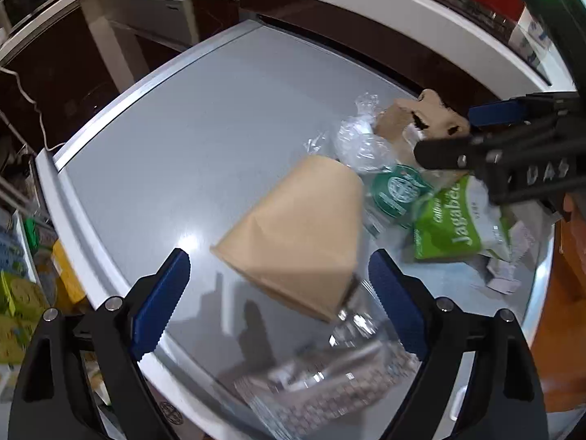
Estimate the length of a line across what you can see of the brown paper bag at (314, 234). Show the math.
Real size ≈ 7.1 cm
Endpoints: (262, 198), (358, 265)
Apparent size = √((358 − 262)² + (265 − 198)²) = 117 px
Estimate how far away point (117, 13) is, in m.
0.607
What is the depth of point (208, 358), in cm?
13.9
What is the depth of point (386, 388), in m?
0.124
